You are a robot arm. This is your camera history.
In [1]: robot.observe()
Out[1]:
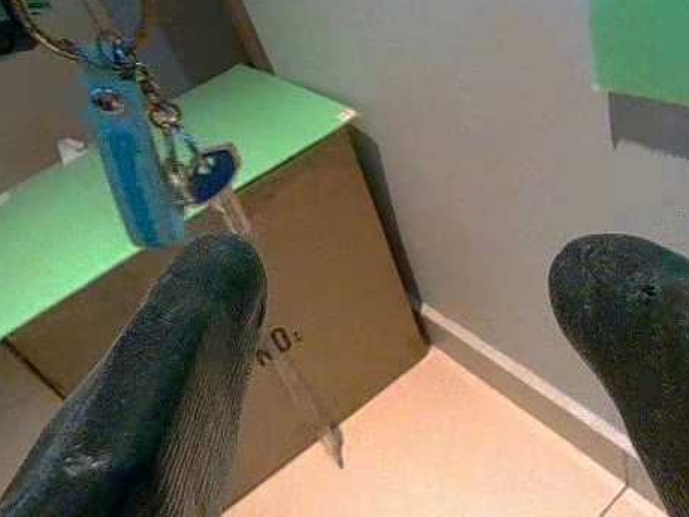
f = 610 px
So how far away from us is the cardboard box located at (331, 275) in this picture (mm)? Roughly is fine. 893 mm
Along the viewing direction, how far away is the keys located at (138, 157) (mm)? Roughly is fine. 162 mm
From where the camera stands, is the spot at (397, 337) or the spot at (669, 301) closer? the spot at (669, 301)
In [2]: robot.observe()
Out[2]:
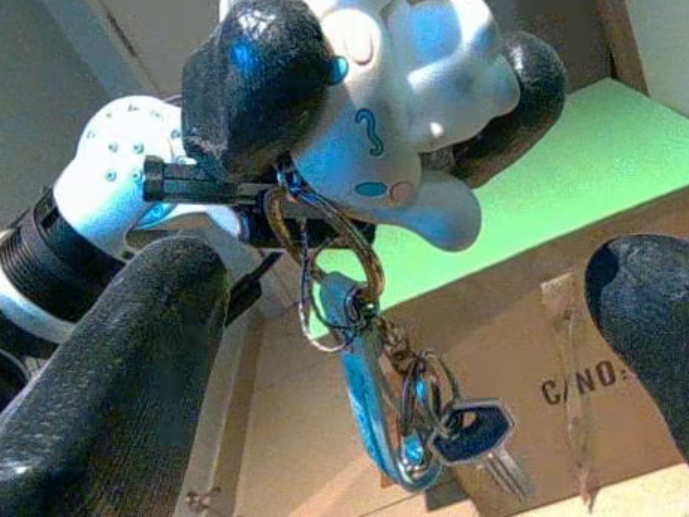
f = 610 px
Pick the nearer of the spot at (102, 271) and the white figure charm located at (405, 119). the white figure charm located at (405, 119)
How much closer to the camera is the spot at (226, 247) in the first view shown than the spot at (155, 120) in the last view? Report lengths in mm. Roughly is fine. 147 mm
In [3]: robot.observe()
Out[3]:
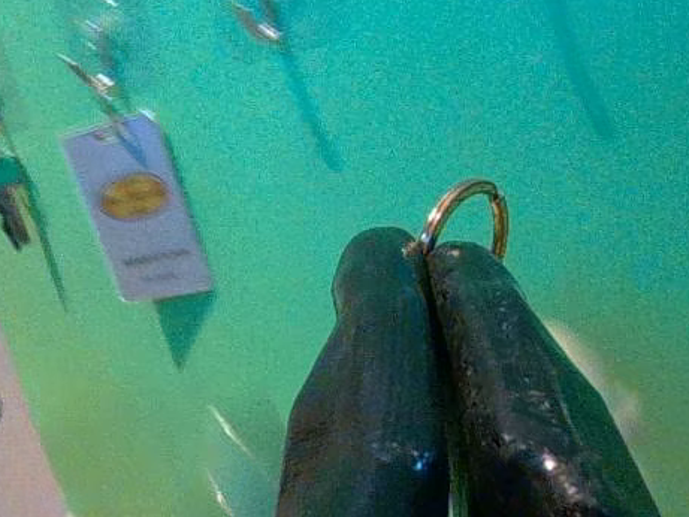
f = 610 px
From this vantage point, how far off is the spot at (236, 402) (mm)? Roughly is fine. 254 mm
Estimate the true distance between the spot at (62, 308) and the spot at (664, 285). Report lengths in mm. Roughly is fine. 270 mm
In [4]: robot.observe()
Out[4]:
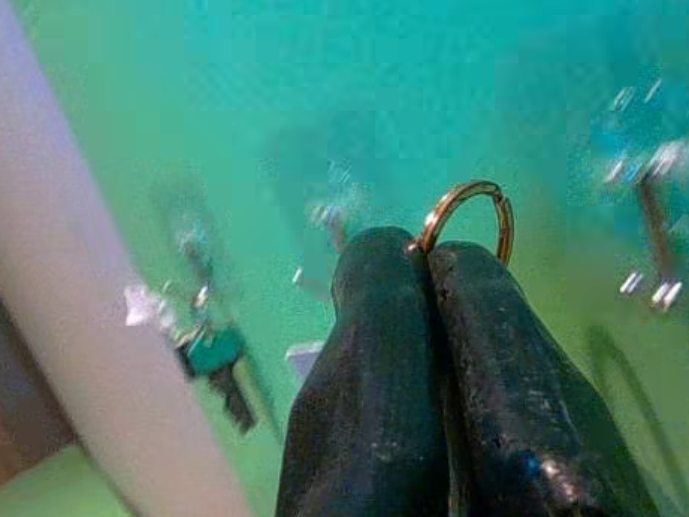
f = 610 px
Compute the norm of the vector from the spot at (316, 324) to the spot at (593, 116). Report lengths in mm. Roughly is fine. 132 mm
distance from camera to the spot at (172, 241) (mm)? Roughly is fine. 279 mm
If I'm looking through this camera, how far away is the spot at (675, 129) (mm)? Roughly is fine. 95 mm
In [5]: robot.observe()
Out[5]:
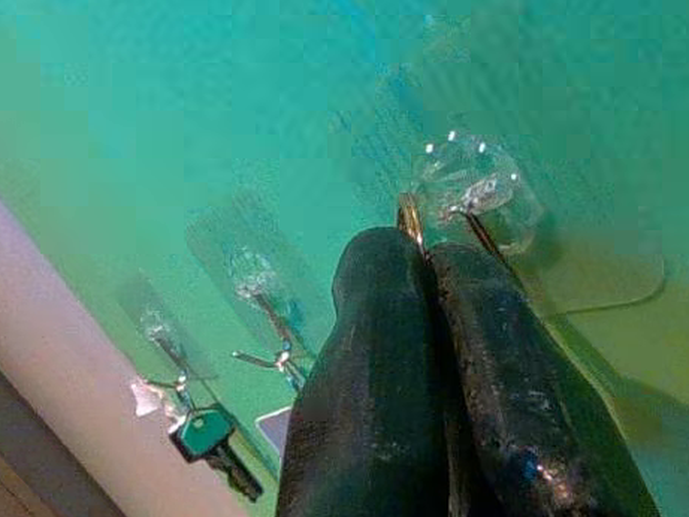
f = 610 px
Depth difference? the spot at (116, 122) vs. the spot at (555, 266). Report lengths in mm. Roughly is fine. 83 mm
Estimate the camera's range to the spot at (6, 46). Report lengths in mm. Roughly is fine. 207 mm
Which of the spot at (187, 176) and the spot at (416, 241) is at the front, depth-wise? the spot at (416, 241)
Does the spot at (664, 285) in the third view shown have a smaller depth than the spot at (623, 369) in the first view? no
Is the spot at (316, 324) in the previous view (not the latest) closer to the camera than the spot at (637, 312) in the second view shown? no
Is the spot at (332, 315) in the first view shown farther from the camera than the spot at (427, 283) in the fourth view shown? yes
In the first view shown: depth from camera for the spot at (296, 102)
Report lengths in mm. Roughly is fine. 897 mm
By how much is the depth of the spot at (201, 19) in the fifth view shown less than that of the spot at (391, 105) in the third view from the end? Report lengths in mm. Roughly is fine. 35 mm
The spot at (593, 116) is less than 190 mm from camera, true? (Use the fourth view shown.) yes
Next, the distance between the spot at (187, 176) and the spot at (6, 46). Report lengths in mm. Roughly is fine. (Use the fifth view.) 91 mm
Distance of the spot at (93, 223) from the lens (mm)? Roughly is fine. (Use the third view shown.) 240 mm
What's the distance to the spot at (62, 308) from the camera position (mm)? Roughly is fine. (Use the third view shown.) 303 mm
